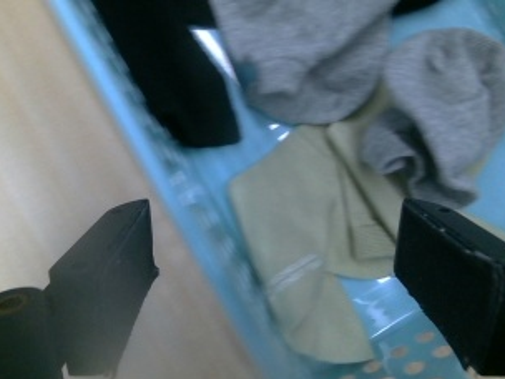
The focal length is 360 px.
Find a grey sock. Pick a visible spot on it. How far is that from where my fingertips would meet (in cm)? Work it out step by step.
Where the fingertips would meet: at (270, 220), depth ~ 11.2 cm
Grey sock: at (451, 77), depth ~ 16.9 cm
Forward = object depth - fingertip depth = 16.9 - 11.2 = 5.7 cm
Right of the fingertips ~ 9.0 cm
Down from the fingertips ~ -6.4 cm
Straight-line distance = sqrt(forward**2 + right**2 + down**2) = sqrt(5.7**2 + 9.0**2 + (-6.4)**2) = 12.4 cm
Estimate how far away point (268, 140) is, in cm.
20.1
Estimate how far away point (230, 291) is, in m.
0.122
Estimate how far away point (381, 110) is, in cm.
18.6
